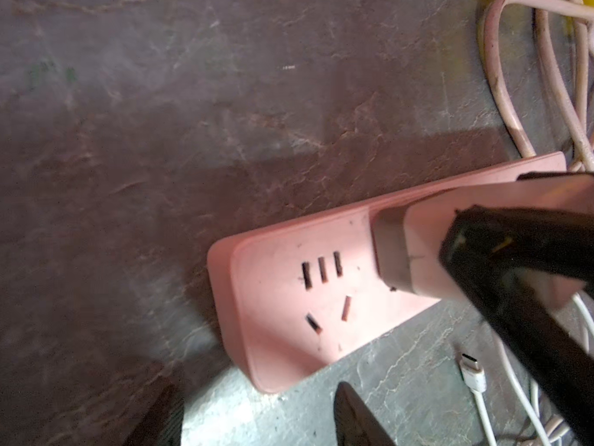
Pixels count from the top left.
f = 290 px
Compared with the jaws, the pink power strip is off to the right.
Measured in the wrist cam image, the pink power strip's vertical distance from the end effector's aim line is 3.1 centimeters up.
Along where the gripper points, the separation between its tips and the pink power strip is 0.8 centimeters.
